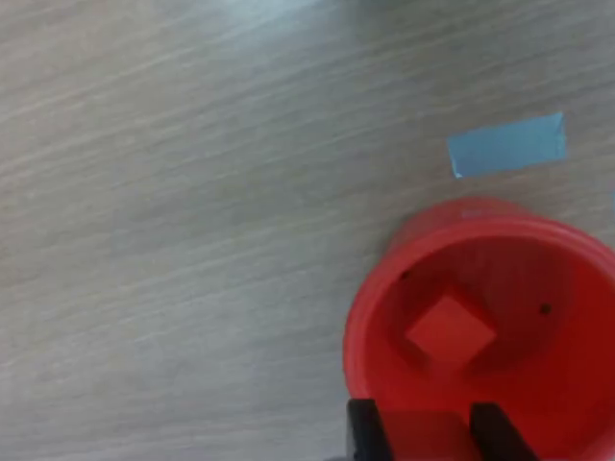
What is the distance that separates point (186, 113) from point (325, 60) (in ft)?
0.211

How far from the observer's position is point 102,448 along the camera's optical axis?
1.011 feet

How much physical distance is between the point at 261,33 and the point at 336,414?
0.176m

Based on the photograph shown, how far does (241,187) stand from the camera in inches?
10.25

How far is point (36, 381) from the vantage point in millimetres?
305

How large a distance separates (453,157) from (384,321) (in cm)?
7.3

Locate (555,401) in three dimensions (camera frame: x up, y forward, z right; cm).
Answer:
(-6.1, 21.5, 9.0)

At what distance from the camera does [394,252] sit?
7.23 inches

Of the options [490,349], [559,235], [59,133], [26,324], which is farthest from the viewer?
[26,324]

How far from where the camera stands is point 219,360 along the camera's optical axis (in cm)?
28.4

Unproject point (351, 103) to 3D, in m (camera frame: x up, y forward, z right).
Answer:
(0.054, 0.243, 0.019)

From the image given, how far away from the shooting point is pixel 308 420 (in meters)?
0.284

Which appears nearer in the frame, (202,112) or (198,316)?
(202,112)

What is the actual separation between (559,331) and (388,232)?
7.9 centimetres

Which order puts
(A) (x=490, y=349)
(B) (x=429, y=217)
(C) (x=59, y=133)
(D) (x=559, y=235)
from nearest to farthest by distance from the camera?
(D) (x=559, y=235)
(B) (x=429, y=217)
(A) (x=490, y=349)
(C) (x=59, y=133)

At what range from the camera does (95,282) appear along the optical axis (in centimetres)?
28.4

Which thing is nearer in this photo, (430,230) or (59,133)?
(430,230)

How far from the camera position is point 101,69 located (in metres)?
0.257

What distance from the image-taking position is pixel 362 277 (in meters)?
0.262

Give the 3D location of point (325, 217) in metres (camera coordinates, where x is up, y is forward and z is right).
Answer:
(0.007, 0.258, 0.008)

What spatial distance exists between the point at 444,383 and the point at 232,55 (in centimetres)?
16.2

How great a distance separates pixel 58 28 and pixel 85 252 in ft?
0.330
